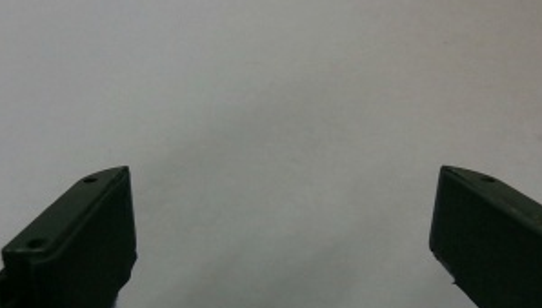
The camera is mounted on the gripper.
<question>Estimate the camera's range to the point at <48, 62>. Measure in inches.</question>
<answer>7.1 inches</answer>
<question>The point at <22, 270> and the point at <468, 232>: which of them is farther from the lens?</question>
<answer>The point at <468, 232></answer>
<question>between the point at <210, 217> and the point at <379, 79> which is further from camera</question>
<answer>The point at <379, 79></answer>
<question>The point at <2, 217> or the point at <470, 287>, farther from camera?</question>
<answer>The point at <2, 217></answer>
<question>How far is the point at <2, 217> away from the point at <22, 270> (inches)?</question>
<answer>3.8 inches</answer>
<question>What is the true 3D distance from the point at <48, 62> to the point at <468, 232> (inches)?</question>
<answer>7.3 inches</answer>
